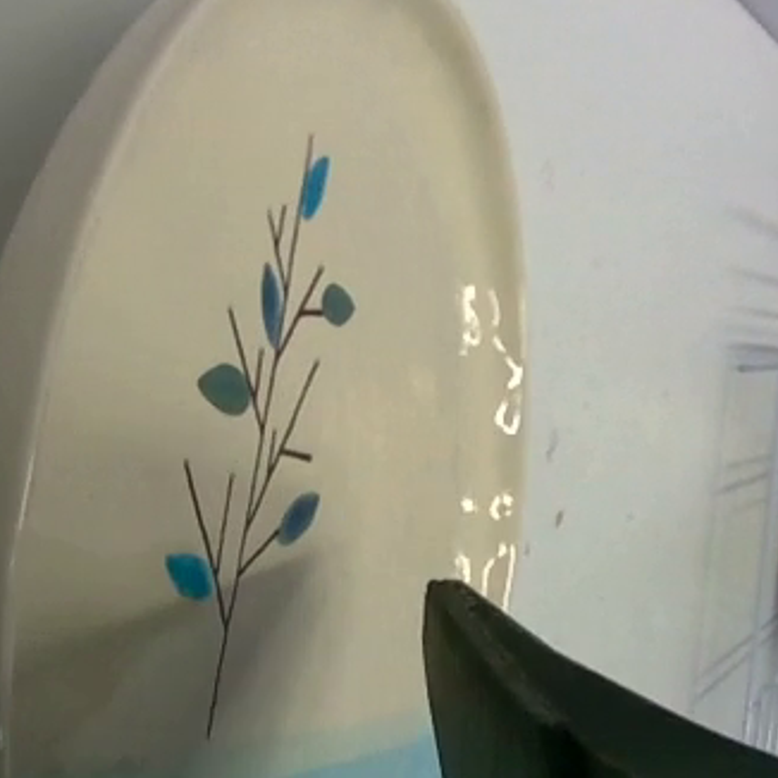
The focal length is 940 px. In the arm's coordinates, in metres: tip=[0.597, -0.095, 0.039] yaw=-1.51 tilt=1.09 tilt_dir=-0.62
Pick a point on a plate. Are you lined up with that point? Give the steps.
Plate: pixel (242, 404)
Going straight down, the gripper lands at: (228, 595)
Offset right in the picture ~ 0.002 m
Offset up in the picture ~ 0.030 m
Picture right, in the arm's axes = (cos(yaw), sin(yaw)) = (cos(-1.51), sin(-1.51)) = (0.061, -0.998)
Picture up, in the arm's axes = (-sin(yaw), cos(yaw)) = (0.998, 0.061)
Move = offset right * picture right + offset up * picture up = 0.002 * (0.061, -0.998) + 0.030 * (0.998, 0.061) = (0.030, 0.000) m
New position = tip + move = (0.597, -0.095) + (0.030, 0.000) = (0.627, -0.095) m
Length of the move = sqrt(0.030**2 + 0.000**2) = 0.030 m
Lined up (within 0.02 m)? 0.030 >= 0.02, so no
